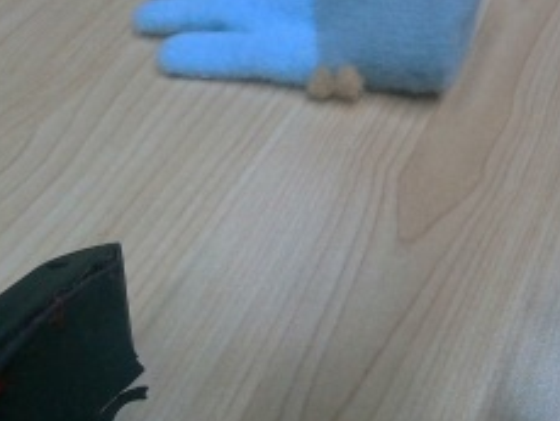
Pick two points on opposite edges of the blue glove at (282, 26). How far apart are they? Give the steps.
Real span ≈ 12.5 cm
Edges: (137, 26), (471, 26)
Span in pixels = 471 − 137 = 334 px
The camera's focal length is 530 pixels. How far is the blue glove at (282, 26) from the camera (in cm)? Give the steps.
Distance from the camera = focal length × real span ÷ span in pixels = 530 × 12.5 ÷ 334 = 19.8 cm
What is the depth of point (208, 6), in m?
0.196
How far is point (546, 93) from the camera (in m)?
0.175
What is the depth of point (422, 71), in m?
0.169
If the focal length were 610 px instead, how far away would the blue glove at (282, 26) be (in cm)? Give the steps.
Distance from the camera = focal length × real span ÷ span in pixels = 610 × 12.5 ÷ 334 = 22.8 cm
